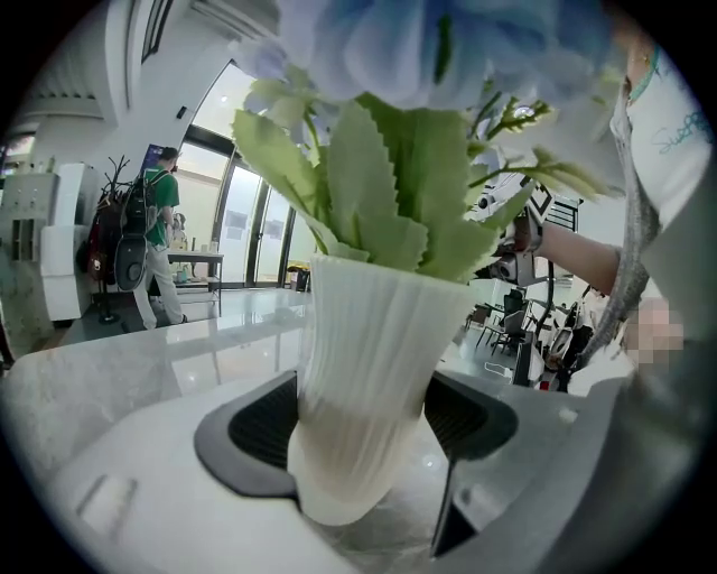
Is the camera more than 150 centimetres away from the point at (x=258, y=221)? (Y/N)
Y
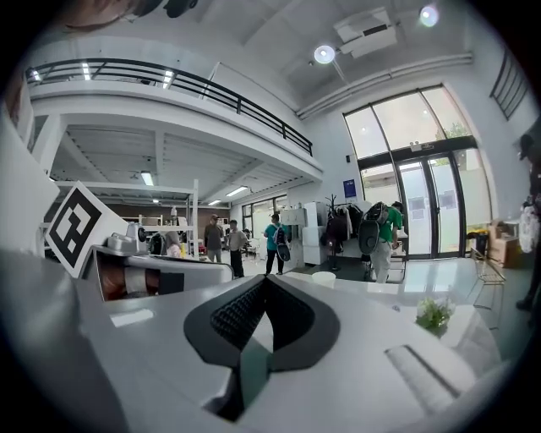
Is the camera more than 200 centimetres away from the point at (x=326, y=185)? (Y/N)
Y
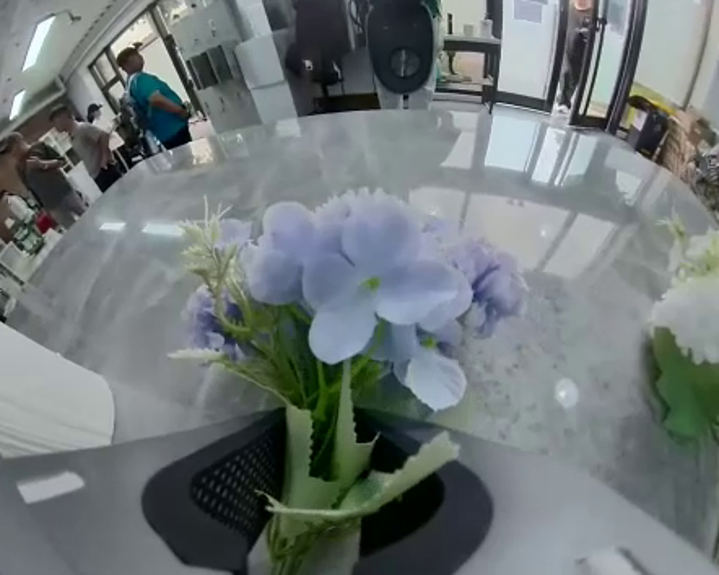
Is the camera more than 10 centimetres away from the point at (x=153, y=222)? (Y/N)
Y
